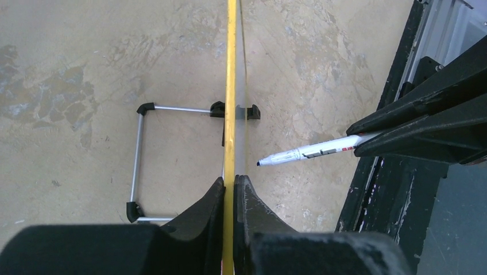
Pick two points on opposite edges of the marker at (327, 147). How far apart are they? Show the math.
True size ≈ 8.6 cm
Edge pixels: (256, 164), (374, 137)
Apparent size = √((374 - 256)² + (164 - 137)²) = 121 px
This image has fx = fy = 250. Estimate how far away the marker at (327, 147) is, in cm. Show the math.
Distance = focal length · true size / apparent size = 250 · 8.6 / 121 = 17.8 cm
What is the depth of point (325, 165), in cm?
38.9
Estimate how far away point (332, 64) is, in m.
0.433
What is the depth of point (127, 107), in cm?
33.9
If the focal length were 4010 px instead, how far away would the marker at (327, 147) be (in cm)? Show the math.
Distance = focal length · true size / apparent size = 4010 · 8.6 / 121 = 285.0 cm
